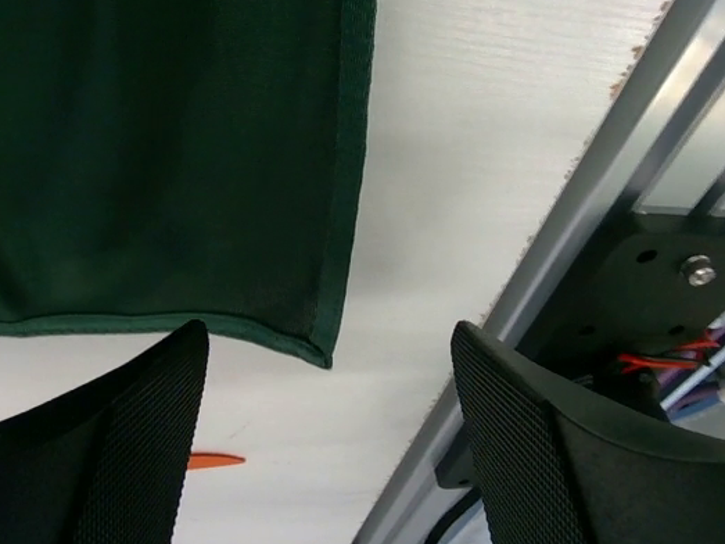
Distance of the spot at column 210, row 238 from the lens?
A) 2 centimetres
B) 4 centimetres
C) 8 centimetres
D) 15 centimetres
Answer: D
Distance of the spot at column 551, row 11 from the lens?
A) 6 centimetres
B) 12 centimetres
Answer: B
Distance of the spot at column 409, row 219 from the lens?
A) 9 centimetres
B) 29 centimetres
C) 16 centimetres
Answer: C
